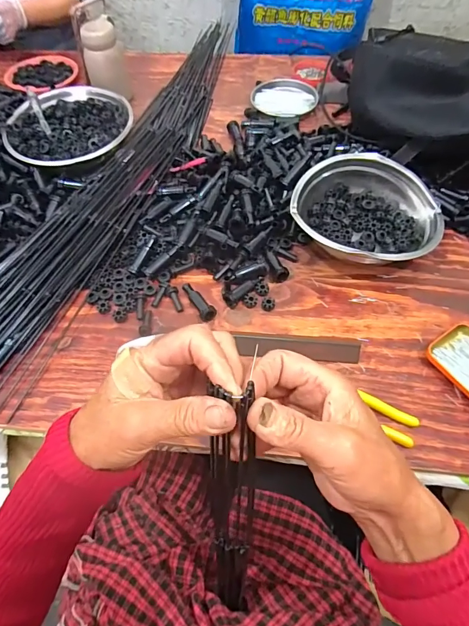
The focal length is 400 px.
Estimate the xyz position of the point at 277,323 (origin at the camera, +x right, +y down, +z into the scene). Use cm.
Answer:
(6.0, 1.4, 55.3)

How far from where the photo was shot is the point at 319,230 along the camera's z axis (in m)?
0.61

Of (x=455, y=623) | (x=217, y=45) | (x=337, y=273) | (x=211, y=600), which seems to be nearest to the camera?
(x=455, y=623)

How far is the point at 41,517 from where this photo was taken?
0.878ft

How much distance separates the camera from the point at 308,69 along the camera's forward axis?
910 millimetres

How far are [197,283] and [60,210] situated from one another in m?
0.25

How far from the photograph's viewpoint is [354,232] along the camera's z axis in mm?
619

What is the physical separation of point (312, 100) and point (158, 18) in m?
1.30

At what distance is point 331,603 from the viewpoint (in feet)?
1.57

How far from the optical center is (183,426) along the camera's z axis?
0.23 m

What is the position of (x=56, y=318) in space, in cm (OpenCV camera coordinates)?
(-24.9, 0.7, 55.0)

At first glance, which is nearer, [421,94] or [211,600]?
[211,600]

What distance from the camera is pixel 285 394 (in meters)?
0.28

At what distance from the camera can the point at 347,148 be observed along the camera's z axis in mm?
692

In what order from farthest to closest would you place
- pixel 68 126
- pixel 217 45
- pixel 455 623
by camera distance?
pixel 217 45, pixel 68 126, pixel 455 623

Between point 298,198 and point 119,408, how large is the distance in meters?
0.44

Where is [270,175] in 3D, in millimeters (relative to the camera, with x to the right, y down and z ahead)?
(59, -226, 655)

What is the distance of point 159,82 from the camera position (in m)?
0.93

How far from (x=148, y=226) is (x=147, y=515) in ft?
1.39

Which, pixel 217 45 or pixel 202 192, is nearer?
pixel 202 192

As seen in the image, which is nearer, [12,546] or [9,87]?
[12,546]

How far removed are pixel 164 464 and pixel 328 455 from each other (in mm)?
467

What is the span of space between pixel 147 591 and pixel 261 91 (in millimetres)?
905
